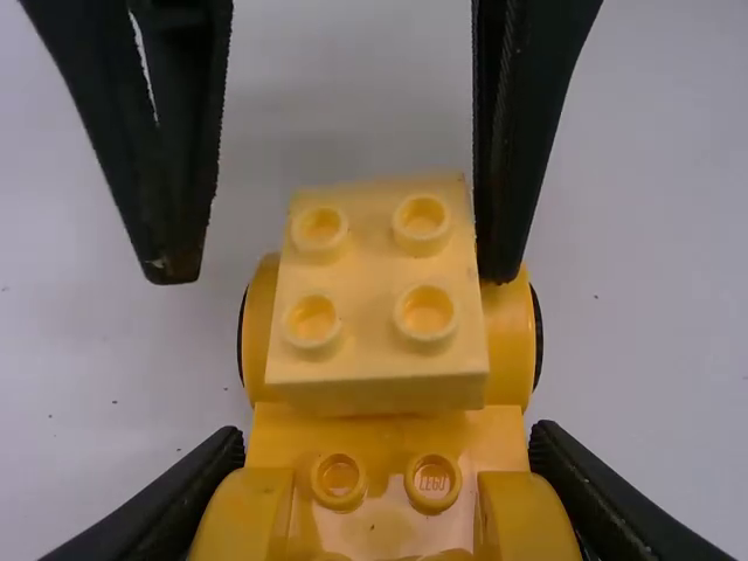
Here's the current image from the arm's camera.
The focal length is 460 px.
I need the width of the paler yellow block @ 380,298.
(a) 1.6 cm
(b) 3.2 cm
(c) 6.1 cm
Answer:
(b) 3.2 cm
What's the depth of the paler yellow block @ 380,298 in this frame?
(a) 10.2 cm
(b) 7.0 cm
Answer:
(b) 7.0 cm
